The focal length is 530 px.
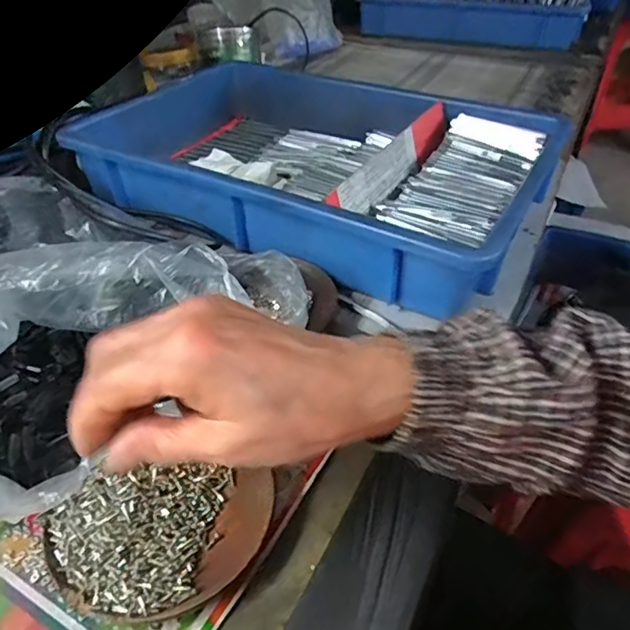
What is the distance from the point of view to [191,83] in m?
0.642

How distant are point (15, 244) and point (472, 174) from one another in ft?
1.294

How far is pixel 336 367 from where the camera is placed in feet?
0.683

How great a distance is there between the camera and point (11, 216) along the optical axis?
1.275ft

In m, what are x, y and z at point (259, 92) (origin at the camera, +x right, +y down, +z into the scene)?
(-0.071, -0.286, 0.682)

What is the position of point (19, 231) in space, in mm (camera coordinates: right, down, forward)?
(-212, -60, 381)

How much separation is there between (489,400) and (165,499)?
173mm

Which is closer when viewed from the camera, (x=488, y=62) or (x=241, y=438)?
(x=241, y=438)

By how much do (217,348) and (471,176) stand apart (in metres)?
0.392

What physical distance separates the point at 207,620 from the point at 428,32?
1.156 metres

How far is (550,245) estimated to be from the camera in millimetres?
642

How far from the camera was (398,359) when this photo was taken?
0.223 meters

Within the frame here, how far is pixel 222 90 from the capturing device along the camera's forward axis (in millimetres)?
682

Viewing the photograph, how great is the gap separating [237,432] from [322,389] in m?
0.036

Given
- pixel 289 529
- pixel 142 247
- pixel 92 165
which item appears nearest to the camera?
pixel 289 529

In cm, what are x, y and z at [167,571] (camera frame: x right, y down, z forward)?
(-7.0, 12.2, 25.3)

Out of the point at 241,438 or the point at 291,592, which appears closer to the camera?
the point at 241,438

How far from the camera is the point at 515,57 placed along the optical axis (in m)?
0.980

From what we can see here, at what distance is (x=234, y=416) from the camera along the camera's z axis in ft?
0.647

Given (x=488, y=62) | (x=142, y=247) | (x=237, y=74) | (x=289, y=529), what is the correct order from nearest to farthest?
(x=289, y=529), (x=142, y=247), (x=237, y=74), (x=488, y=62)

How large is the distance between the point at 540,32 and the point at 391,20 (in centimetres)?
29.6

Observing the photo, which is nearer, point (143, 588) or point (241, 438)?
point (241, 438)

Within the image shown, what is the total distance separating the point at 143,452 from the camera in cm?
21.5
